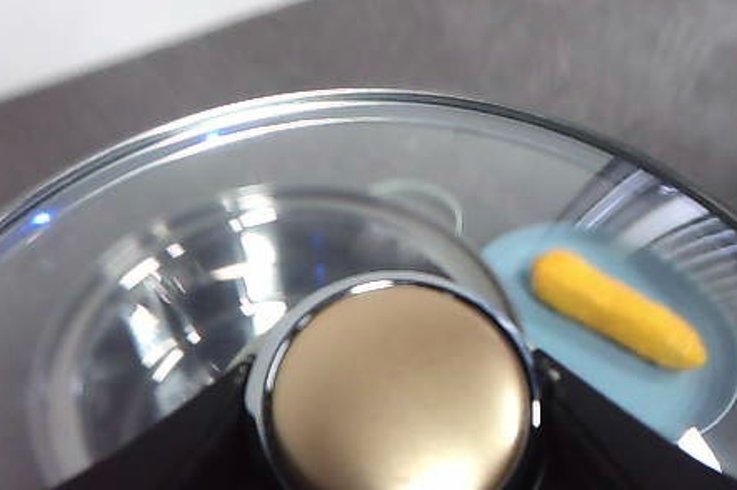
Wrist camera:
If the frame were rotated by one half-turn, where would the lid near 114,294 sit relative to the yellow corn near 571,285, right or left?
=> Right
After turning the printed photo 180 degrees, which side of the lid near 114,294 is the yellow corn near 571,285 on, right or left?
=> Left
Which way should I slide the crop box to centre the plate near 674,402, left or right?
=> Right
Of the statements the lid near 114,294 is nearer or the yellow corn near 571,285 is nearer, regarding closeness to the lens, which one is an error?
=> The yellow corn is nearer
